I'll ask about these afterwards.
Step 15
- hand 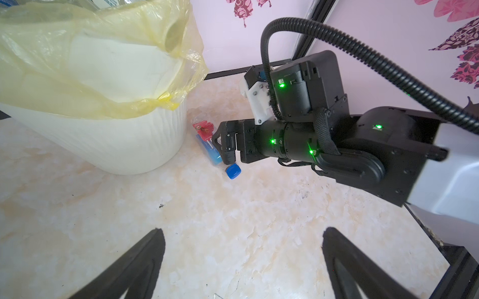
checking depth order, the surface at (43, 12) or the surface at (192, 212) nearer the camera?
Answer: surface at (43, 12)
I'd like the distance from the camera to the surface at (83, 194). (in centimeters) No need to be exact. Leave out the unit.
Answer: 33
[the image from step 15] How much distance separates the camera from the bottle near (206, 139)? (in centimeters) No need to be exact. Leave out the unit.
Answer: 37
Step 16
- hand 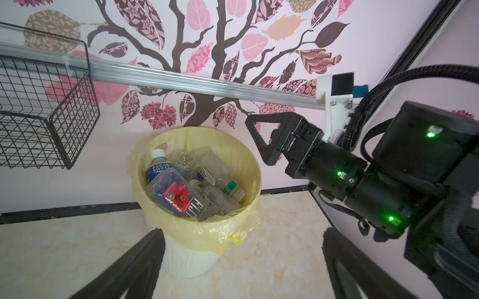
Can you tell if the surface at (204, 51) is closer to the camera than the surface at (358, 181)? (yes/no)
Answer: No
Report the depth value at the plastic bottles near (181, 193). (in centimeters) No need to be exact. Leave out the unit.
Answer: 34
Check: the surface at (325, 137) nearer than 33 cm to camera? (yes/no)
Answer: Yes
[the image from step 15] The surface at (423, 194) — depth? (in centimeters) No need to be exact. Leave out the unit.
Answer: 13
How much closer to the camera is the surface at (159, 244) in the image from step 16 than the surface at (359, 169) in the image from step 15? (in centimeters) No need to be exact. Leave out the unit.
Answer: 6
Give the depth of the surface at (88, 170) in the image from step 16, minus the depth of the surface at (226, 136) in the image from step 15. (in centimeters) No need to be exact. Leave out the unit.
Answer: 21
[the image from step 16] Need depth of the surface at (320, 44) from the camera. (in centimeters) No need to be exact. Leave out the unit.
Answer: 44
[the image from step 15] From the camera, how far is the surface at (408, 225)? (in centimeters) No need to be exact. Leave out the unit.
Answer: 44
